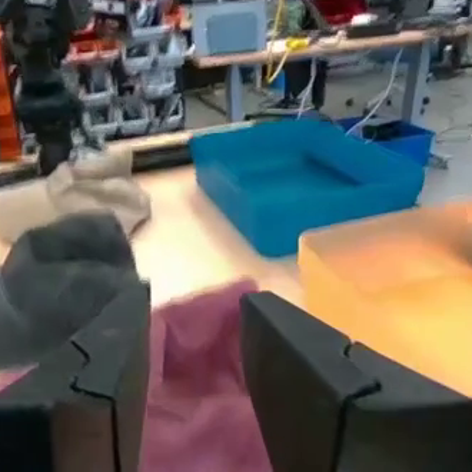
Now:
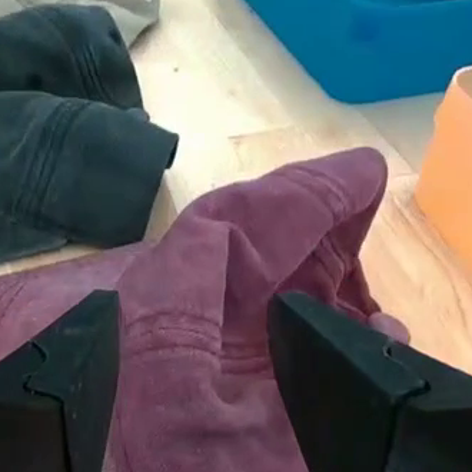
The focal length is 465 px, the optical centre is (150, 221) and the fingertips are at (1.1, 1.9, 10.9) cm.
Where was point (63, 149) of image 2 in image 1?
[84, 293]
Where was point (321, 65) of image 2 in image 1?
[253, 235]
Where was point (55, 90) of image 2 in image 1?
[80, 261]
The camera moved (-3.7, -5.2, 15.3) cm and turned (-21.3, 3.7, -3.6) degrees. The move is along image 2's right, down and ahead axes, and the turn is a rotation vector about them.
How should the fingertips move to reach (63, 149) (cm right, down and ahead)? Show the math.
In image 1: (84, 293)
Lens distortion: small
Corrected for the turn = (84, 293) rotated by (21.3, -3.7, 3.6) degrees = (53, 112)
Shift in y = 112 − 149 = -37 px
Pixels from centre = 112 − 221 = -109 px
Depth = (focal length × move down − pixels from centre × move ahead) / shift = (465 × (-5.2) − (-109) × 15.3) / (-37) = (-2418 − (-1667.7)) / (-37) = -750.3 / (-37) = 20.3 cm
Right of the camera = (x − centre x) × depth / focal length = (63 − 150) × 20.3 / 465 = -3.8 cm
Down from the camera = (y − centre y) × depth / focal length = (149 − 221) × 20.3 / 465 = -3.1 cm
From the fingertips = (right, down, depth) − fingertips = (-3.8, -3.1, 20.3) − (1.1, 1.9, 10.9) = (-4.9, -5.0, 9.4) cm
Would the fingertips close on that exact spot? no
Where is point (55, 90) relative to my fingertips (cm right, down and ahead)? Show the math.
In image 1: (80, 261)
Lens distortion: small, but the parallax is too slight for a reliable depth
Estimated depth ≈ 27.8 cm
Right of the camera = (x − centre x) × depth / focal length = (55 − 150) × 27.8 / 465 = -5.7 cm
Down from the camera = (y − centre y) × depth / focal length = (90 − 221) × 27.8 / 465 = -7.8 cm
From the fingertips = (right, down, depth) − fingertips = (-5.7, -7.8, 27.8) − (1.1, 1.9, 10.9) = (-6.8, -9.7, 16.9) cm
Would the fingertips close on that exact spot? no
